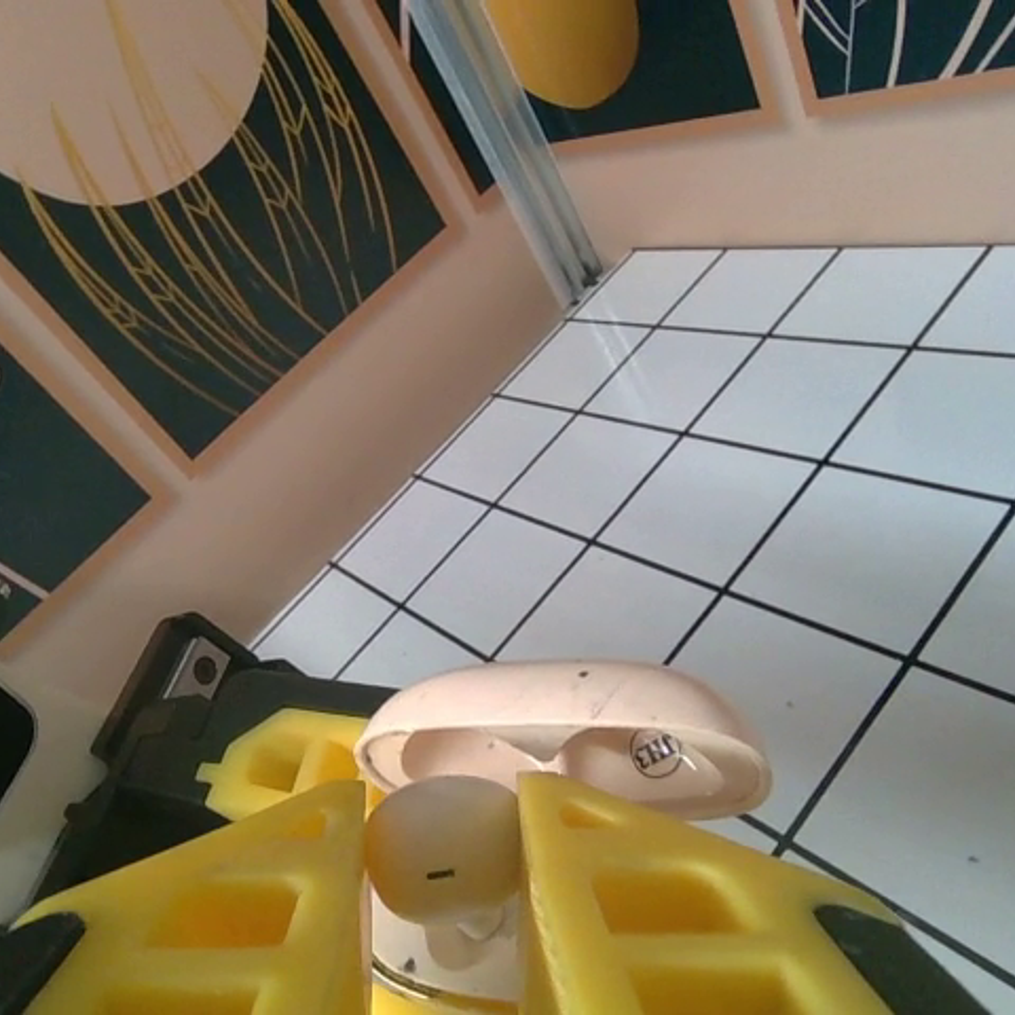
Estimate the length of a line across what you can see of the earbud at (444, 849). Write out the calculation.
Physical size ≈ 1.4 cm
Edges: (444, 777), (444, 923)
Apparent size = 923 − 777 = 146 px
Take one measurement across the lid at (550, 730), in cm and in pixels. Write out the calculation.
Physical size ≈ 4.7 cm
Edges: (376, 714), (759, 750)
Apparent size = √((759 − 376)² + (750 − 714)²) = 385 px
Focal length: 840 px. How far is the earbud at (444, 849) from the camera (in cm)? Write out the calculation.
Distance = focal length × physical size ÷ apparent size = 840 × 1.4 ÷ 146 = 8.1 cm
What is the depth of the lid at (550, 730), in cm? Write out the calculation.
Distance = focal length × physical size ÷ apparent size = 840 × 4.7 ÷ 385 = 10.3 cm
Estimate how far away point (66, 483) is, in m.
0.620
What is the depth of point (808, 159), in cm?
57.4
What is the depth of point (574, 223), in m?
0.791
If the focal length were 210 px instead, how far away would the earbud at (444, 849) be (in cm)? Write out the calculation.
Distance = focal length × physical size ÷ apparent size = 210 × 1.4 ÷ 146 = 2.0 cm
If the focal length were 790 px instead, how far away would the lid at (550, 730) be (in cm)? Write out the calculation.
Distance = focal length × physical size ÷ apparent size = 790 × 4.7 ÷ 385 = 9.6 cm
